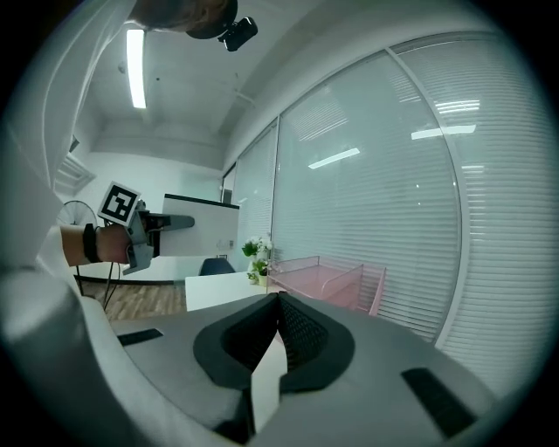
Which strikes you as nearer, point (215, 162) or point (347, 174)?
point (347, 174)

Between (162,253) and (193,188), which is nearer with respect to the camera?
(162,253)

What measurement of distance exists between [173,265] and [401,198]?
3150 mm

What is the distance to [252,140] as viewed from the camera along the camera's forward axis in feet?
5.08

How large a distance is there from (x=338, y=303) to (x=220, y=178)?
10.066 ft

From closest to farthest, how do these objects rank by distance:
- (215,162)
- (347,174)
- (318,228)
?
(347,174) < (318,228) < (215,162)

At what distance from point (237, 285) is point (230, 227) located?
0.66 metres

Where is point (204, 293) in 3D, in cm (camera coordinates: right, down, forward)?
(-43.9, 41.2, 65.7)

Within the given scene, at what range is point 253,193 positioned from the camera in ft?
4.54

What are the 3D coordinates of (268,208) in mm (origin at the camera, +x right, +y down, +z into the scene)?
(-97, -130, 1122)

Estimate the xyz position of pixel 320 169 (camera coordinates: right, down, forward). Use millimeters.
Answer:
(240, -320, 737)

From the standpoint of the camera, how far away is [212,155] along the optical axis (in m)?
2.60

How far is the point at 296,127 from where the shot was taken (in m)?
0.93

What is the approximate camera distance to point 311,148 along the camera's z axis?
2.626 ft

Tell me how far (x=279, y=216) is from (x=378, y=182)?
0.69m

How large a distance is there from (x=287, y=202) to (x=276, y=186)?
8.78 inches

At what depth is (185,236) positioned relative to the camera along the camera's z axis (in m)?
0.27

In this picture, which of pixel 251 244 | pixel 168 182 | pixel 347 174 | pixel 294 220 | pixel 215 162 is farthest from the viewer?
pixel 215 162

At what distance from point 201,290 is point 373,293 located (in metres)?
0.91

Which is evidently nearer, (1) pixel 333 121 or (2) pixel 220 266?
(1) pixel 333 121

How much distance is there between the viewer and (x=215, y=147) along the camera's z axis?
103.68 inches

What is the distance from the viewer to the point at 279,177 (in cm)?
104.9

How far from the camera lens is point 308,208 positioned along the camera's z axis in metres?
0.79
